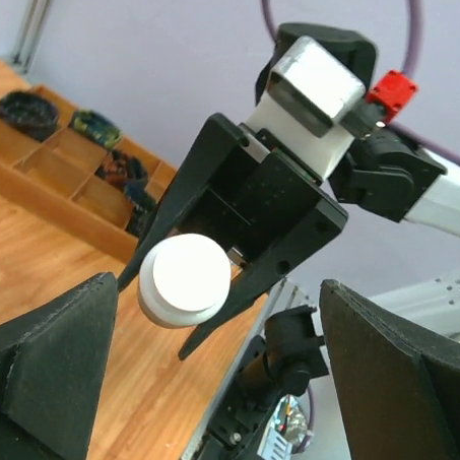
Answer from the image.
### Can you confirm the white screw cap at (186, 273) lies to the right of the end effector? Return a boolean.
false

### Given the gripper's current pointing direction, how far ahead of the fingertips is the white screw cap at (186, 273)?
About 0.03 m.

